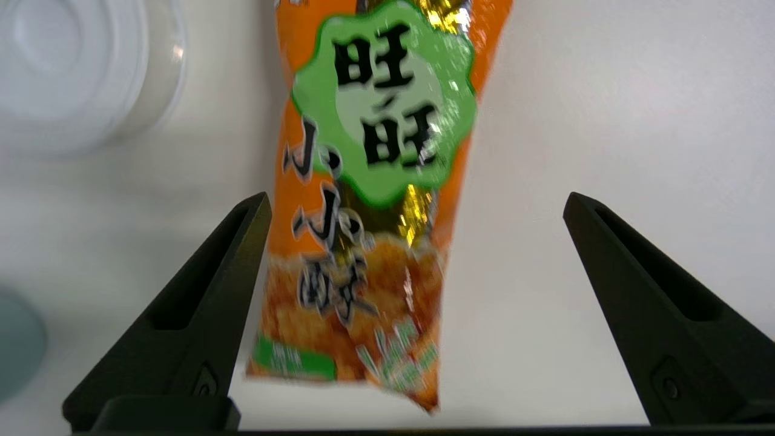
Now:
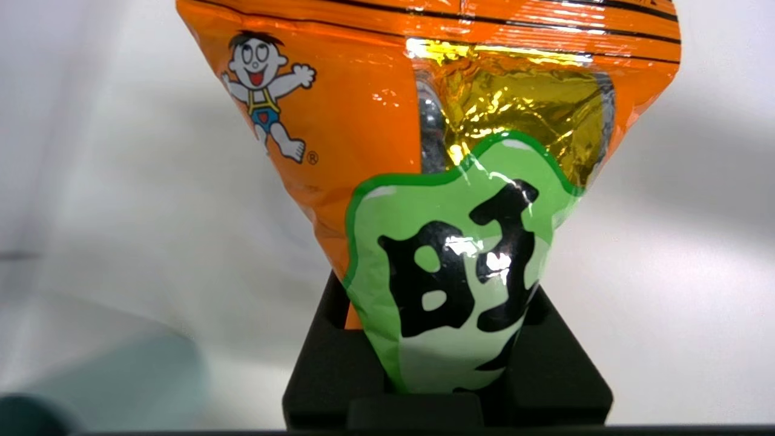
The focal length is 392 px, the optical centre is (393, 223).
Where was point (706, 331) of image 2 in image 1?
[623, 53]
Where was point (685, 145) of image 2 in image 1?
out of view
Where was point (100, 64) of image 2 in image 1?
out of view
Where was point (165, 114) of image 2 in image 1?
out of view
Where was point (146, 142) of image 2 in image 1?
out of view
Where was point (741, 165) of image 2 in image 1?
out of view
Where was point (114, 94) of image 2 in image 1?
out of view
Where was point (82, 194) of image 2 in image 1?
out of view
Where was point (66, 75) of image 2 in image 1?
out of view
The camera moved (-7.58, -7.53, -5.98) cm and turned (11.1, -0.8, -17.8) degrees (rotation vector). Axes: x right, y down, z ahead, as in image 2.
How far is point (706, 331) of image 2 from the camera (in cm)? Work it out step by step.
Match in image 1: (623, 53)
Lens distortion: small
With the camera's turn undone = (623, 53) rotated by (-11.1, 0.8, 17.8) degrees = (648, 209)
Disparity in y = 209 - 331 = -122 px
Pixels from centre = 209 - 223 = -14 px
Depth = (focal length * move down - pixels from centre * move ahead) / disparity = (392 * (-7.53) - (-14) * (-5.98)) / (-122) = (-2951.76 - 83.72) / (-122) = -3035.48 / (-122) = 24.9 cm
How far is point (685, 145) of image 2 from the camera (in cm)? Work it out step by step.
Match in image 1: out of view, so can't triangulate
Estimated depth ≈ 24.4 cm
